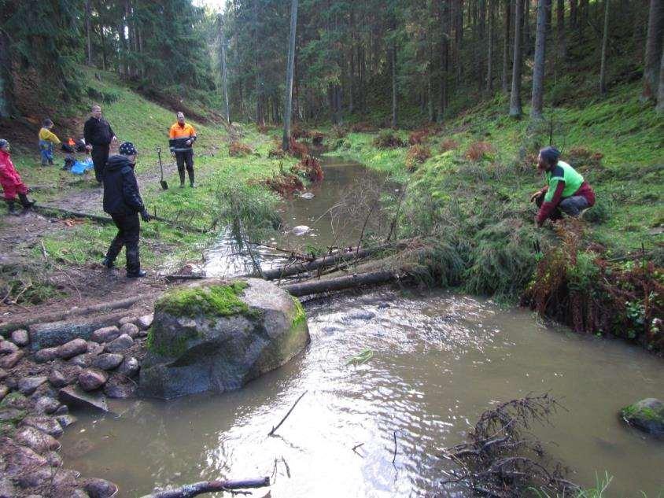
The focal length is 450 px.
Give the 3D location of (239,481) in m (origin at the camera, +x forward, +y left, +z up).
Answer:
(3.45, 0.70, -1.77)

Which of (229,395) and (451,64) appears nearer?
(229,395)

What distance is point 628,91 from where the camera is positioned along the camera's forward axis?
1598 cm

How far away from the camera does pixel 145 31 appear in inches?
1134

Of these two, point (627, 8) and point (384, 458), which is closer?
point (384, 458)

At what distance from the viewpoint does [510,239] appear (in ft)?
23.5

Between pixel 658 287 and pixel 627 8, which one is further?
pixel 627 8

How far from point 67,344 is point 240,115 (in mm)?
65848

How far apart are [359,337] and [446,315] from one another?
4.65 ft

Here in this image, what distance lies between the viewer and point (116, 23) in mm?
32750

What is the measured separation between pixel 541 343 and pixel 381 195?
5.35 m

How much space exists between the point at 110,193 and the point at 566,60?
79.7 ft

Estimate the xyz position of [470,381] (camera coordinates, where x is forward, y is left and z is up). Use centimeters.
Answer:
(495, -152, -144)

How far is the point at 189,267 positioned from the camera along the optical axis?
790 centimetres

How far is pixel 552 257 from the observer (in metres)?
6.22

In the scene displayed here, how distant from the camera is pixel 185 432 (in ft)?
14.1

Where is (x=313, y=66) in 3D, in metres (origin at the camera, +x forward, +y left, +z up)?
(37.62, 1.54, 15.16)

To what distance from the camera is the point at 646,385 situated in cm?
473

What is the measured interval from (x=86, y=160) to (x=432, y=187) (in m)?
11.4

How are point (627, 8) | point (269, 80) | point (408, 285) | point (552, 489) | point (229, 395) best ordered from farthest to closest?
point (269, 80) → point (627, 8) → point (408, 285) → point (229, 395) → point (552, 489)

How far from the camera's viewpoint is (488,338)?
5.86 metres

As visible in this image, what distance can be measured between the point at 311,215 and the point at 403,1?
22780 mm

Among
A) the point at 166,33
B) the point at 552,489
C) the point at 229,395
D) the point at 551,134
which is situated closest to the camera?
the point at 552,489
